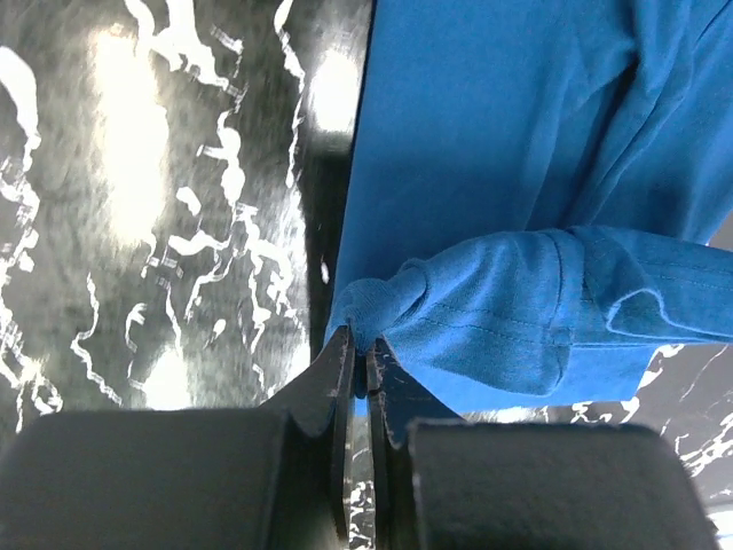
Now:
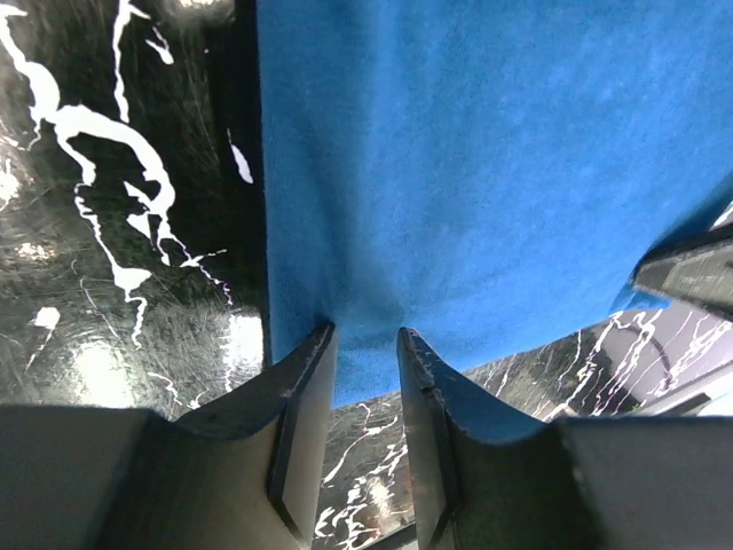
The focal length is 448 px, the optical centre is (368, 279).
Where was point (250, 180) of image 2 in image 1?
[327, 280]
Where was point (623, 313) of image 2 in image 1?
[587, 410]
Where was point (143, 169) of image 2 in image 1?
[281, 269]
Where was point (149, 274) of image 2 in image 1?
[269, 315]
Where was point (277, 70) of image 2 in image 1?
[349, 237]
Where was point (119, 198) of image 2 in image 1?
[267, 280]
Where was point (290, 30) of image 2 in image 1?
[357, 223]
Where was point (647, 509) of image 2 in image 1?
on the gripper
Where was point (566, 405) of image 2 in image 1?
hidden
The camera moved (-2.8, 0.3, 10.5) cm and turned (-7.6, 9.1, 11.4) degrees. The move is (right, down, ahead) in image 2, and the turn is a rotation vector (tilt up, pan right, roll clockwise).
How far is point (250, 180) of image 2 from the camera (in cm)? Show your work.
Match in image 1: (327, 280)
Lens distortion: small
With the camera's turn undone = (327, 280) rotated by (7.6, -9.1, -11.4) degrees = (248, 235)
Disparity in y = 235 - 180 = 55 px
Pixels from centre = 235 - 279 = -44 px
Depth = (focal length * move down - pixels from centre * move ahead) / disparity = (448 * 0.3 - (-44) * 10.5) / 55 = (134.4 - (-462)) / 55 = 596.4 / 55 = 10.8 cm
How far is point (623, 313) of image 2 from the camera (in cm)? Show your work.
Match in image 1: (587, 410)
Lens distortion: small
With the camera's turn undone = (587, 410) rotated by (7.6, -9.1, -11.4) degrees = (515, 307)
Disparity in x = 515 - 623 = -108 px
Pixels from centre = 515 - 368 = 147 px
Depth = (focal length * move right - pixels from centre * move ahead) / disparity = (448 * (-2.8) - 147 * 10.5) / (-108) = (-1254.4 - 1543.5) / (-108) = -2797.9 / (-108) = 25.9 cm
